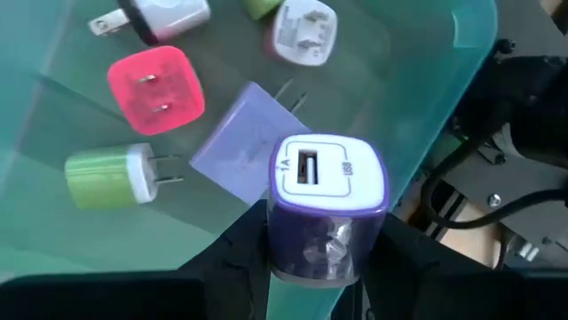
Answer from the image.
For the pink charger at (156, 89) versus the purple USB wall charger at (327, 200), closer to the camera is the purple USB wall charger.
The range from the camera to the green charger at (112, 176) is 14 cm.
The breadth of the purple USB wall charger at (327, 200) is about 3 cm.
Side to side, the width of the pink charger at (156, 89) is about 4 cm.
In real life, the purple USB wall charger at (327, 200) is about 4 cm long.
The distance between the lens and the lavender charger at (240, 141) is 16 cm.
